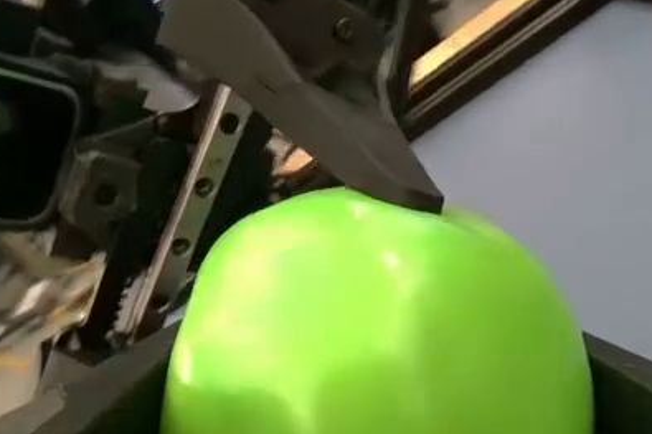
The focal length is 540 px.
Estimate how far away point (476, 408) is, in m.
0.07
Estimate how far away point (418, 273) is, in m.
0.08
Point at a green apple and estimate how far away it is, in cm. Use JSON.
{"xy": [378, 418], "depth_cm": 7.0}
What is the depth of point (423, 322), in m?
0.07
